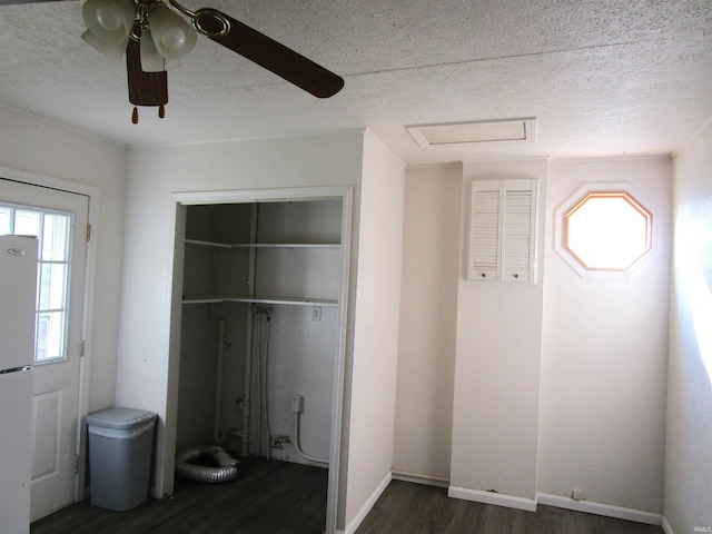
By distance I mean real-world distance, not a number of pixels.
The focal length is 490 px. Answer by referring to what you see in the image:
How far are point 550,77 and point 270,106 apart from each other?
1.38m

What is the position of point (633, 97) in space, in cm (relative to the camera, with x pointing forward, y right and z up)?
(227, 129, 79)

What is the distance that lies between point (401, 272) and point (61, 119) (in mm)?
2516

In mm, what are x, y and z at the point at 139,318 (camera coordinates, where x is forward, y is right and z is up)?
(3447, -1530, -366)

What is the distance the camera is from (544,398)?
353cm

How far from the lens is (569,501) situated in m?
3.43

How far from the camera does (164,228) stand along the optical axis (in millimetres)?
3416

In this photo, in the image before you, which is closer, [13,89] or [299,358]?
[13,89]

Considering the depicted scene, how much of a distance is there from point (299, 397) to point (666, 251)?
2.92 m

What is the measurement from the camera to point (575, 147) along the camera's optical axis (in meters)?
3.18

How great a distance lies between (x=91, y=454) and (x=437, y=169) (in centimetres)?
315

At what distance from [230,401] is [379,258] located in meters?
1.99

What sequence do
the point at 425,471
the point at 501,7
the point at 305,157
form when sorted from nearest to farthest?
1. the point at 501,7
2. the point at 305,157
3. the point at 425,471

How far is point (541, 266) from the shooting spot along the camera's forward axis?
343 centimetres

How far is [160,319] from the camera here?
3.38 m

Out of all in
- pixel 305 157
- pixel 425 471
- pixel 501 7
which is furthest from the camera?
pixel 425 471

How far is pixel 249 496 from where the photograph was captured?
3414 millimetres

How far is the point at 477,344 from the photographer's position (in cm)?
355

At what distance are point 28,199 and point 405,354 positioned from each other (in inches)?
108

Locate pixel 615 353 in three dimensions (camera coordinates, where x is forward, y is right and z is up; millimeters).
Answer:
(3395, 1809, -600)

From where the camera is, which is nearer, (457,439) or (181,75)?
(181,75)

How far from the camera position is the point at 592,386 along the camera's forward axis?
3.43m

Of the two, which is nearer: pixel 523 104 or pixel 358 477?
pixel 523 104
